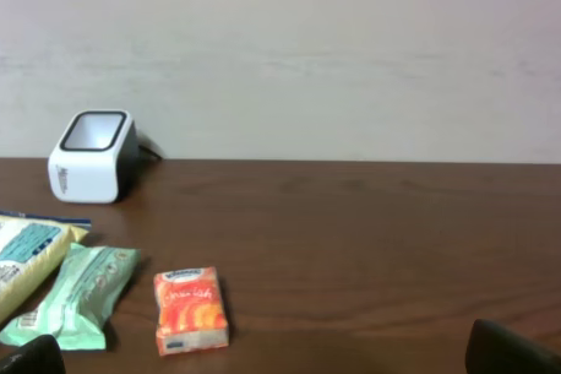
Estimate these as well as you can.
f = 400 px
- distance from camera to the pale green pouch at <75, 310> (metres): 0.292
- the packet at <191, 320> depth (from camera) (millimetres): 290
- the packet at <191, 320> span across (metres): 0.047
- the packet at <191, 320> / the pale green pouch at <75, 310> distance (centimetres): 8.7
